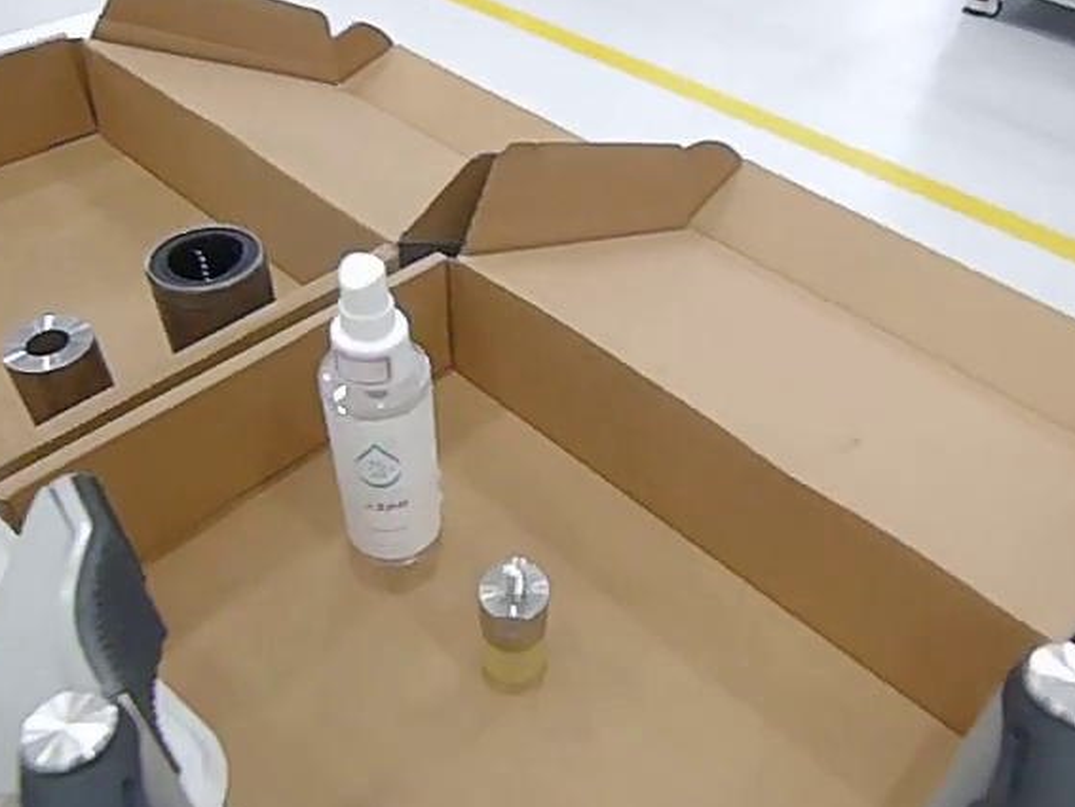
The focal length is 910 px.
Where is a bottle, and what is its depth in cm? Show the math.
Location: (386, 439)
Opposite edges: (325, 415), (433, 405)
Size in pixels = sqrt((433 - 325)^2 + (415 - 405)^2) = 108 px
Physical size: about 3.8 cm
Distance from the camera = focal length * physical size / size in pixels = 910 * 3.8 / 108 = 32.0 cm
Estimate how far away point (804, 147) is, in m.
1.93
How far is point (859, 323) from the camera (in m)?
0.51
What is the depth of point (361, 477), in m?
0.34
